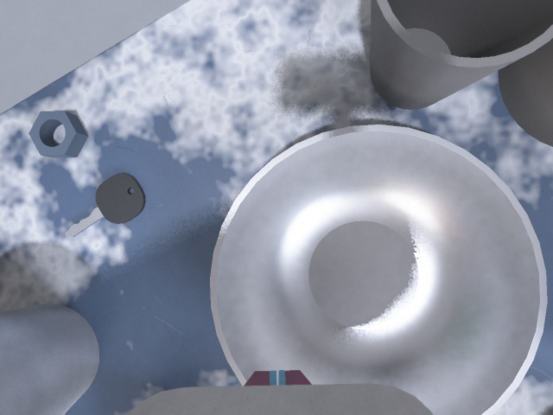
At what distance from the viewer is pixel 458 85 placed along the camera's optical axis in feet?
0.566

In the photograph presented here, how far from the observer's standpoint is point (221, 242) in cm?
20.8

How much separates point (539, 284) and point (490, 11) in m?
0.122

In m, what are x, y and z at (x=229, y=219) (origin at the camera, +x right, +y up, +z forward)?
(-0.022, -0.006, 0.207)

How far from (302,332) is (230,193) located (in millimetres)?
89

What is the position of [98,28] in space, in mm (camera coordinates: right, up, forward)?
(-417, 419, 1024)

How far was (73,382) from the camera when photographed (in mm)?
232

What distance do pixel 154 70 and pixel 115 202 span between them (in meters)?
0.082

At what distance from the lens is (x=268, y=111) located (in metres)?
0.255

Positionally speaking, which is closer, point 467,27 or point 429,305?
point 467,27

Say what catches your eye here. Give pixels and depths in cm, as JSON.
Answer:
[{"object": "cup", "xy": [453, 33], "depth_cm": 22.8}, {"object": "nut", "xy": [47, 130], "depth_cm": 26.3}, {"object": "key", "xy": [114, 202], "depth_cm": 26.1}, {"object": "bowl", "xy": [382, 271], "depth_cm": 24.3}]

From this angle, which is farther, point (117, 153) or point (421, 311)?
point (117, 153)

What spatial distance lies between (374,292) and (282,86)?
5.07 inches

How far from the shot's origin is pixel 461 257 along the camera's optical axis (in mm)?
230

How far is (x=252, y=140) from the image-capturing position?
0.838 feet

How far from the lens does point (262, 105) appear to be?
0.837ft

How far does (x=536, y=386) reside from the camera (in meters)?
0.238

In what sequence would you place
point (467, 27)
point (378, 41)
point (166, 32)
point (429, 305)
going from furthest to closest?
1. point (166, 32)
2. point (429, 305)
3. point (467, 27)
4. point (378, 41)
